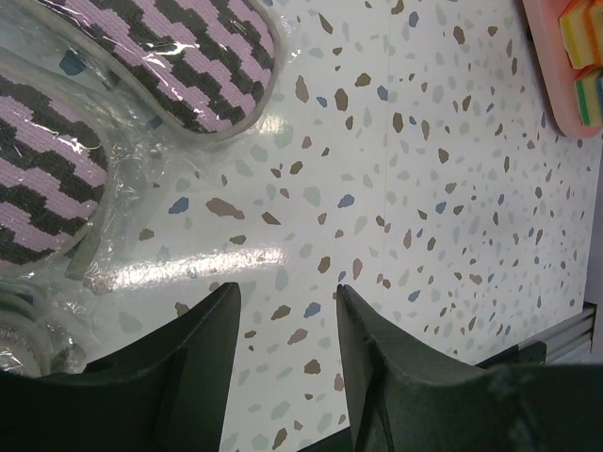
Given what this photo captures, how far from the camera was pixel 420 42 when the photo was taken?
0.36 meters

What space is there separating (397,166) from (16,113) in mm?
298

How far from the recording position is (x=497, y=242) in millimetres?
483

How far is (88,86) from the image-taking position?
21.7 cm

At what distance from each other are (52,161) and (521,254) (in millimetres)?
556

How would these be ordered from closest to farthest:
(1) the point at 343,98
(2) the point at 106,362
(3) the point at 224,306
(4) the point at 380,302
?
(2) the point at 106,362, (3) the point at 224,306, (1) the point at 343,98, (4) the point at 380,302

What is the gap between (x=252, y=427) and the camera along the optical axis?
0.31m

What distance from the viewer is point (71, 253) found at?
0.19 meters

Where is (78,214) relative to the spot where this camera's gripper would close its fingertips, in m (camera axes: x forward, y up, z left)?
(0.030, 0.032, 0.104)

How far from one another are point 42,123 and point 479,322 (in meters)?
0.50

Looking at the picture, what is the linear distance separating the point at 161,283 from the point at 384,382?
0.22 metres

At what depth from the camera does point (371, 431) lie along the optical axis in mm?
76

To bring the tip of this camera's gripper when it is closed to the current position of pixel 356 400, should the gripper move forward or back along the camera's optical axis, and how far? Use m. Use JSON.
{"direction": "back", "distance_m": 0.054}

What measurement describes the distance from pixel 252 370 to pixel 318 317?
74 millimetres

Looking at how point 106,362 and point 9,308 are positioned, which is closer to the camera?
point 106,362

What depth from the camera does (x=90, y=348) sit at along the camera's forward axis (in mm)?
235

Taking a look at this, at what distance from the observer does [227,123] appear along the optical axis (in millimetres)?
216

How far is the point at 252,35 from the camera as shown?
21.0cm

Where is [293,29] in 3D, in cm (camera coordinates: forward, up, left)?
(28.4, 15.5, 1.1)

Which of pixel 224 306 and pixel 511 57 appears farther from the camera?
pixel 511 57

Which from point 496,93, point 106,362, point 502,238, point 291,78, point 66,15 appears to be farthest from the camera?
point 502,238

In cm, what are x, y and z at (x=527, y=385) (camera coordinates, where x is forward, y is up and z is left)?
(3.3, -1.4, -2.0)

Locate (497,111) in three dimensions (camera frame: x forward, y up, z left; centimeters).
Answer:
(44.3, 14.3, -23.1)

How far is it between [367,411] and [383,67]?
32.6 cm

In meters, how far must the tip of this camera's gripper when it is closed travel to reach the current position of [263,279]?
0.15

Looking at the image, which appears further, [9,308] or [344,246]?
[344,246]

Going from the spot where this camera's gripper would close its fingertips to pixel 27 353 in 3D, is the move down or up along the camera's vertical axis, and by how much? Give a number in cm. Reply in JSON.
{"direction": "down", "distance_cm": 3.9}
